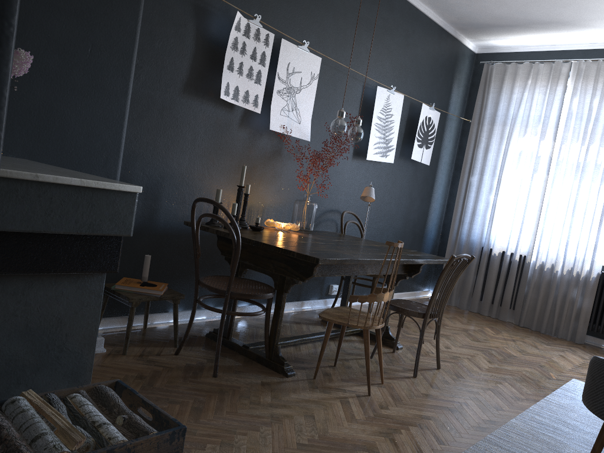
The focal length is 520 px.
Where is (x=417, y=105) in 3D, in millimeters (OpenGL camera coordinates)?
(1198, 1340, -5408)

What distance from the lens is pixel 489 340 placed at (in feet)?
15.3

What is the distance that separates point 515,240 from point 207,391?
13.8 feet

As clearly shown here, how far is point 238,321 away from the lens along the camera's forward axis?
152 inches

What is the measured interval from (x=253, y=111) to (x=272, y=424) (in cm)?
225

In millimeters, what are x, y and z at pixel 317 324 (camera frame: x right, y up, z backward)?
(125, -715, -4192)

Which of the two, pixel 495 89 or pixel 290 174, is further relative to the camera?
pixel 495 89

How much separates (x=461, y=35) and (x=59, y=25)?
459 centimetres

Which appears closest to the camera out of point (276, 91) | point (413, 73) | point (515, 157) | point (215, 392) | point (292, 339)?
point (215, 392)

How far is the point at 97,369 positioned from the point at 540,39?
5311 mm

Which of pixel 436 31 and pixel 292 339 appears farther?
pixel 436 31

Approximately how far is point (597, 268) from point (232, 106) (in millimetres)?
3862

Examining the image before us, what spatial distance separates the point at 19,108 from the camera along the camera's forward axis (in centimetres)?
233

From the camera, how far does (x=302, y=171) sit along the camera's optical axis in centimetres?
427

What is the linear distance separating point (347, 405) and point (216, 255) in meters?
1.55

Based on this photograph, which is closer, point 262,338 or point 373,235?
point 262,338

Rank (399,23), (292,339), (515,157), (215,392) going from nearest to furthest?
(215,392)
(292,339)
(399,23)
(515,157)

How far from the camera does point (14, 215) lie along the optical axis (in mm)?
1465

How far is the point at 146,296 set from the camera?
2.90 metres

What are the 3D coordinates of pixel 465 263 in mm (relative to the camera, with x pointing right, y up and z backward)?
(1051, -183, -3358)

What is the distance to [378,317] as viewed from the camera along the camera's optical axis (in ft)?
10.2

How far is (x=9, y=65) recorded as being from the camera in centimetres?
93

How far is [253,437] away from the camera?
2175 mm
